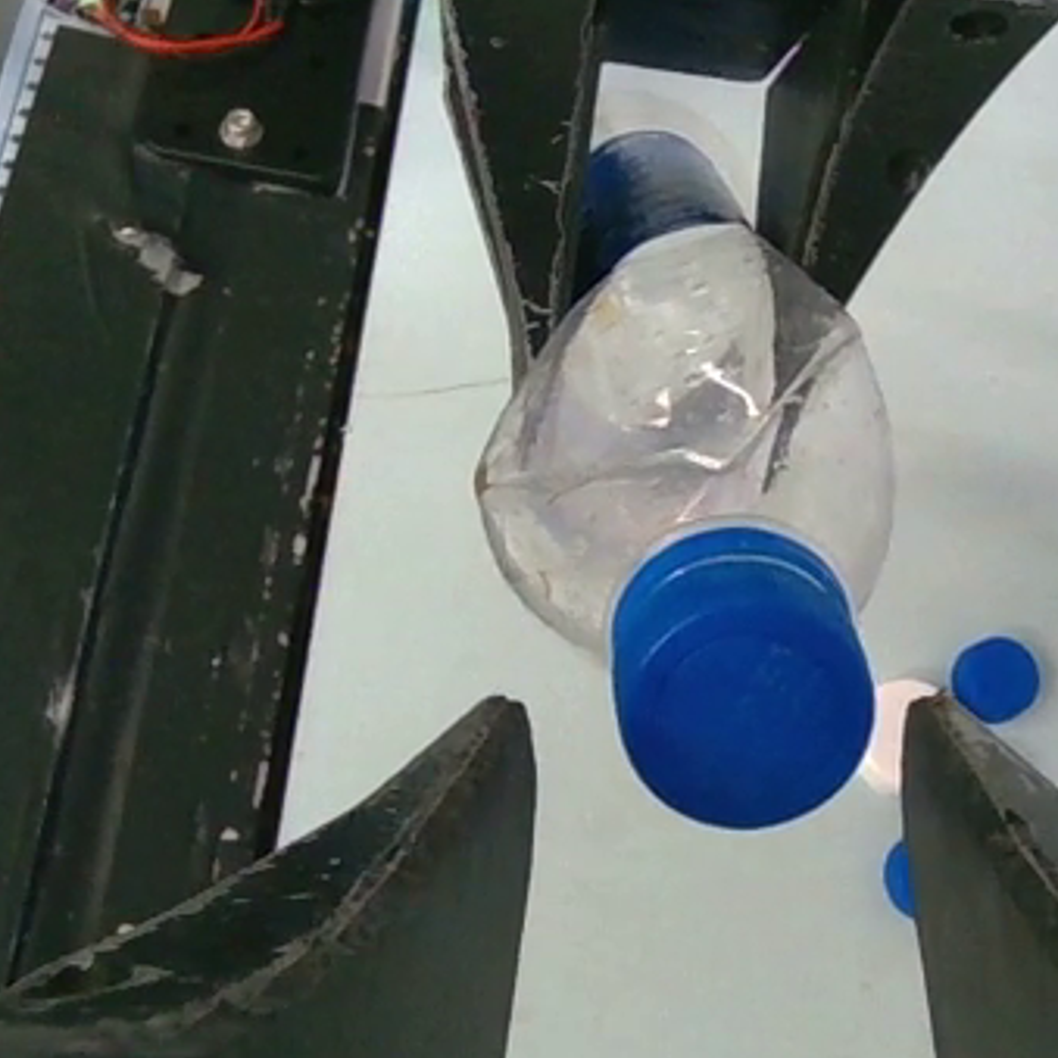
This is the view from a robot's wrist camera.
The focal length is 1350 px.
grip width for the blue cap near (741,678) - 1.1 inches.
